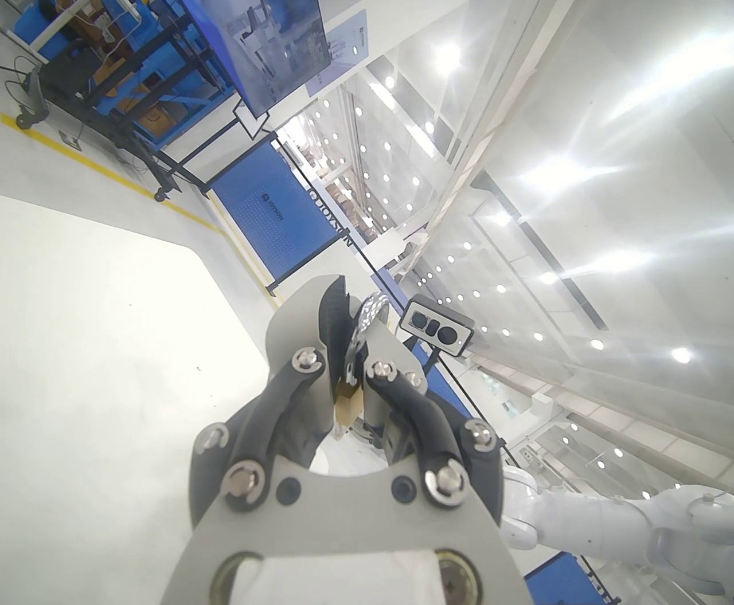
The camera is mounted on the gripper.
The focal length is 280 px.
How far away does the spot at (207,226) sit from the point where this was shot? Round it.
The camera's distance to the spot at (207,226) comes out to 284 centimetres.
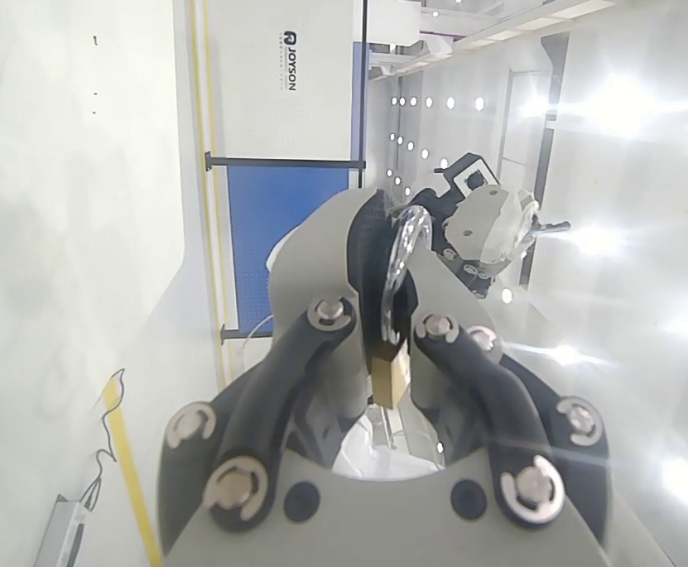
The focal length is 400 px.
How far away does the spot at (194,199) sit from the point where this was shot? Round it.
The camera's distance to the spot at (194,199) comes out to 291 centimetres.
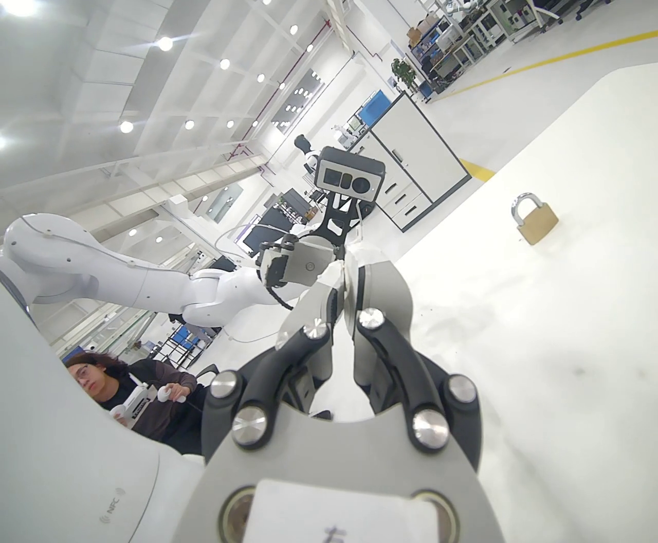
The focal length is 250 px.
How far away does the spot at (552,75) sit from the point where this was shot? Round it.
The camera's distance to the spot at (552,75) comes out to 231 centimetres.
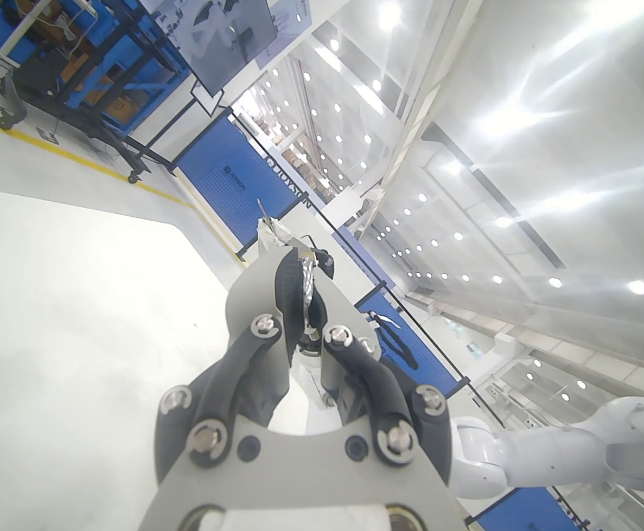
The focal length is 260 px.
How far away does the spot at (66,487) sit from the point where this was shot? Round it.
The camera's distance to the spot at (66,487) comes out to 17 centimetres.
